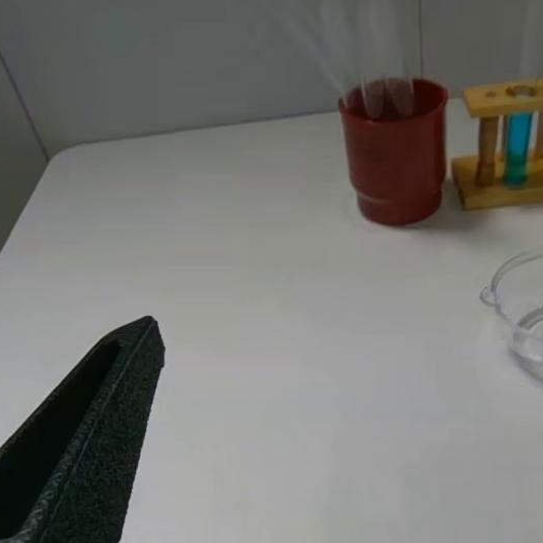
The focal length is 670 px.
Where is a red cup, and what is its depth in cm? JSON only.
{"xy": [393, 144], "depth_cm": 47.9}
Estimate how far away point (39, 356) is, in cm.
45.3
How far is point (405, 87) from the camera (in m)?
0.475
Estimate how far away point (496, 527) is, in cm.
32.8
